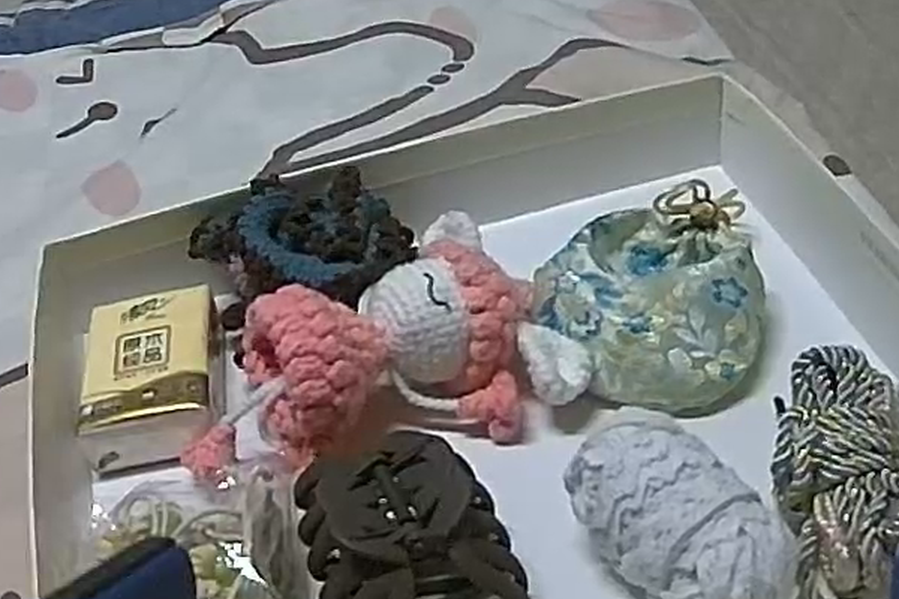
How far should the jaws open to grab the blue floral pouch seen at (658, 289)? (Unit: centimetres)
7.2 centimetres
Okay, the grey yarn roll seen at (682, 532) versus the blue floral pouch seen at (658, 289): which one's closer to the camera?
The grey yarn roll sits closer.
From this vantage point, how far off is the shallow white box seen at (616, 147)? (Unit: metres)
0.503 metres from the camera.
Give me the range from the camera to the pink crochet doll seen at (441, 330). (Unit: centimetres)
38.9 centimetres, roughly.
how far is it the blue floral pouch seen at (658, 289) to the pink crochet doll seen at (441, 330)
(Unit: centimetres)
Around 8.5 centimetres, point to point.
